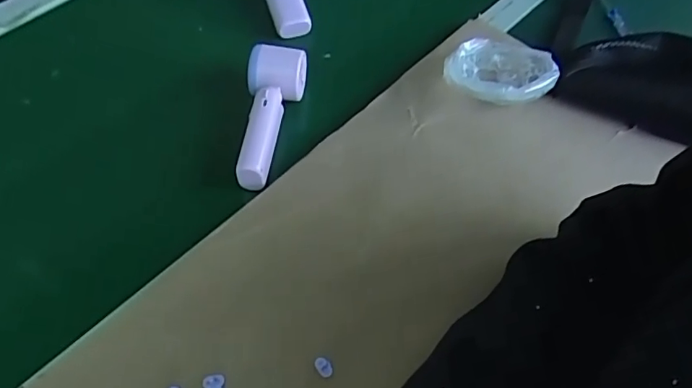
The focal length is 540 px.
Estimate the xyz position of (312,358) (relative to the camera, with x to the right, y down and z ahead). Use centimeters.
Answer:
(-2.7, 13.4, 43.9)

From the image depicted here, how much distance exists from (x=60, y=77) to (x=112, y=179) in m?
0.13

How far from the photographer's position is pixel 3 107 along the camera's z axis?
0.60 metres

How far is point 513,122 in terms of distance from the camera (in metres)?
0.57

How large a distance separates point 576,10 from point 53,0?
656 mm

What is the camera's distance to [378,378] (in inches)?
17.13

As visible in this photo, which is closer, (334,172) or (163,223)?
(334,172)

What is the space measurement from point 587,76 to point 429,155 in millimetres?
196

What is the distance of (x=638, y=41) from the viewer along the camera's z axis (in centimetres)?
58.7

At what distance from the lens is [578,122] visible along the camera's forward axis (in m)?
0.58

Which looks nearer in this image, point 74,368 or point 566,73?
point 74,368

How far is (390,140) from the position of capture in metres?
0.56

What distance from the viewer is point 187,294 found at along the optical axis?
457 millimetres

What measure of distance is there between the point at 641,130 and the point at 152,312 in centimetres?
51.5

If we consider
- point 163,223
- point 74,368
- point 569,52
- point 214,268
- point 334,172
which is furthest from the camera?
point 163,223

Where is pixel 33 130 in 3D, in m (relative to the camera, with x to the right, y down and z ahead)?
(-0.349, -0.071, 0.605)

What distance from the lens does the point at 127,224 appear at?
2.279 feet

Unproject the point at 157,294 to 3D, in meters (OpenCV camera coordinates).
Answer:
(-0.157, 0.084, 0.453)

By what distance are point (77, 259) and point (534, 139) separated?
588 mm

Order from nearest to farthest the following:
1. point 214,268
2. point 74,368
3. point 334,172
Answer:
point 74,368
point 214,268
point 334,172

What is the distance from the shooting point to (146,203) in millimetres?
675

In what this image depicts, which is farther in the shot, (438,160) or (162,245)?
(162,245)

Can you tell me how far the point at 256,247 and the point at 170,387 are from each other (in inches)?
5.42
